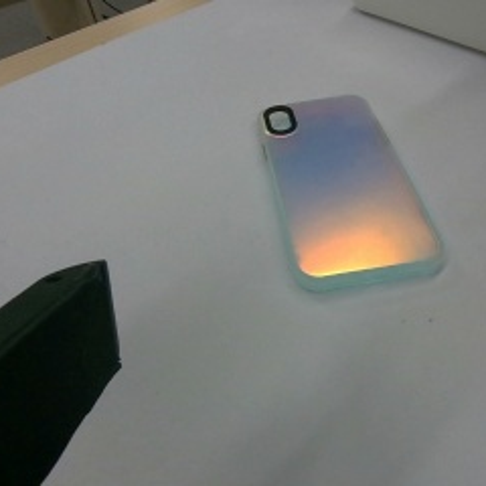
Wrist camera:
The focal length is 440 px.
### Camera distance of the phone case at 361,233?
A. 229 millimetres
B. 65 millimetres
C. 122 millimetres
A

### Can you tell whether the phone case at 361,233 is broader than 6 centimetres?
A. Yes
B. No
A

